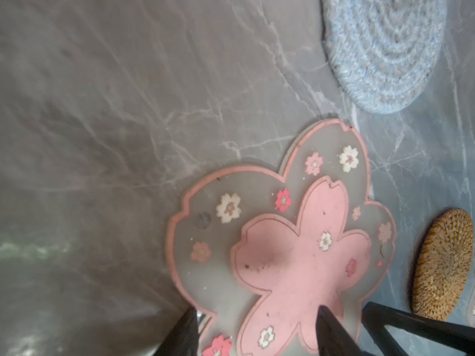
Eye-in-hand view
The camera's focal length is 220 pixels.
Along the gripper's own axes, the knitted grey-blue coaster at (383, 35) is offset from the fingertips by 7.0cm to the right, 10.5cm up and 8.2cm forward.
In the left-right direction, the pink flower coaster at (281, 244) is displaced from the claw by 1.3cm to the right.
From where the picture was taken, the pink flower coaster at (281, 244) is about 11.2cm away.
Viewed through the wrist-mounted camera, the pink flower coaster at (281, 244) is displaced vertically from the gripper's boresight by 1.6cm up.
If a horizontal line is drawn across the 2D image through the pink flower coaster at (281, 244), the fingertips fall below it.
